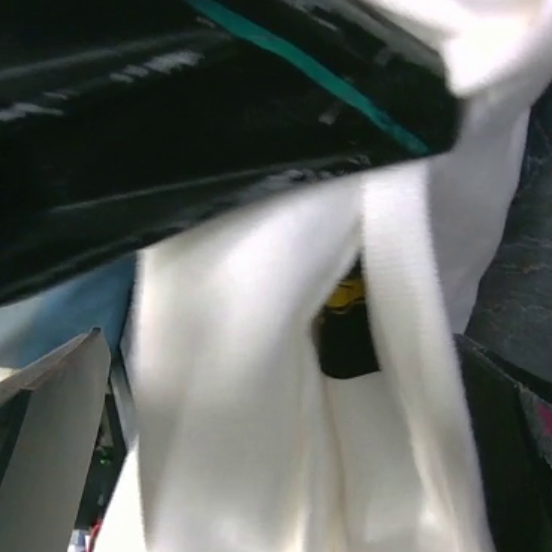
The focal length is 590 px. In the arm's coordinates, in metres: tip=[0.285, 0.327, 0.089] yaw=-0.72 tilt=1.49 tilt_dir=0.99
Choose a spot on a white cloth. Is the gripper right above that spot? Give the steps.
White cloth: at (284, 492)
Spot straight below the gripper: (480, 395)
Error right in the picture ≈ 0.018 m, ignoring height (the point only appears left of the landing spot because of the viewpoint)
Error up in the picture ≈ -0.039 m
Picture right, in the arm's axes = (cos(yaw), sin(yaw)) = (cos(-0.72), sin(-0.72)) = (0.752, -0.659)
Picture up, in the arm's axes = (-sin(yaw), cos(yaw)) = (0.659, 0.752)
Move = error right × picture right + error up × picture up = 0.018 × (0.752, -0.659) + (-0.039) × (0.659, 0.752) = (-0.012, -0.041) m
Goal = tip + move = (0.285, 0.327) + (-0.012, -0.041) = (0.273, 0.286) m
Distance to move = √((-0.012)² + (-0.041)²) = 0.043 m
Lined up (within 0.02 m)? 0.043 ≥ 0.02, so no
